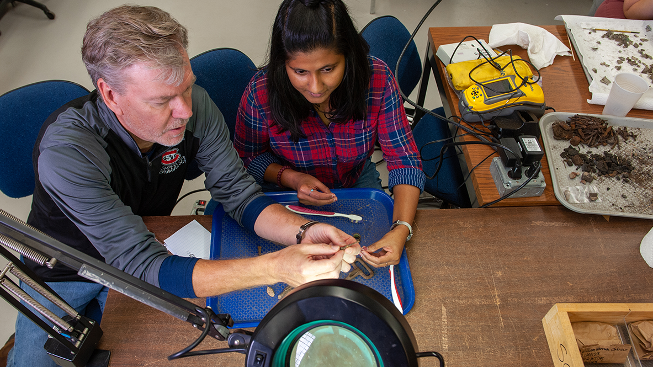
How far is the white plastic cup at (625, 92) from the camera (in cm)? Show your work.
Edges: (633, 74), (618, 116)
Physical size ≈ 15.2 cm
Apparent size = √((633 − 618)² + (116 − 74)²) = 45 px
Focal length ≈ 440 px
Depth = focal length × physical size / apparent size = 440 × 15.2 / 45 = 148.6 cm
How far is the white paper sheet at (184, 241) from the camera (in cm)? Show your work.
Edges: (163, 240), (210, 240)
Physical size ≈ 13.4 cm
Apparent size = 210 − 163 = 47 px
Depth = focal length × physical size / apparent size = 440 × 13.4 / 47 = 125.4 cm
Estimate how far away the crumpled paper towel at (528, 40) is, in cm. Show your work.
Edges: (495, 24), (563, 55)
Physical size ≈ 29.1 cm
Apparent size = √((563 − 495)² + (55 − 24)²) = 75 px
Depth = focal length × physical size / apparent size = 440 × 29.1 / 75 = 170.7 cm
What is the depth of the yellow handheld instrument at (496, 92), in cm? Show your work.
Edges: (454, 89), (542, 89)
Physical size ≈ 30.4 cm
Apparent size = 542 − 454 = 88 px
Depth = focal length × physical size / apparent size = 440 × 30.4 / 88 = 152.0 cm
